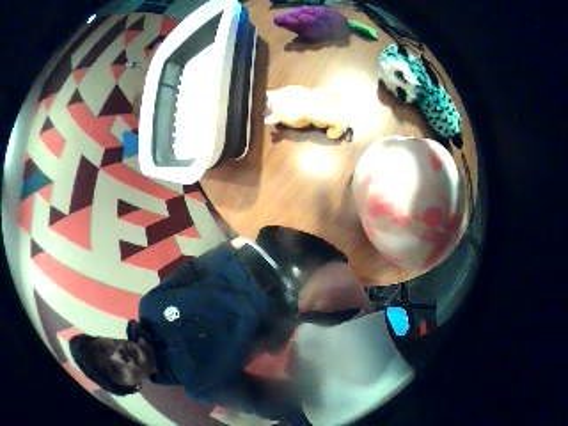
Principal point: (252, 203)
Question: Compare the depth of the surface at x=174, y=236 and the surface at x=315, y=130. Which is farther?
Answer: the surface at x=174, y=236

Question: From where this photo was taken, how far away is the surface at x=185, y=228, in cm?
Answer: approximately 146.6 cm

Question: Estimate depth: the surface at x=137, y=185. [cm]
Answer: approximately 144.3 cm

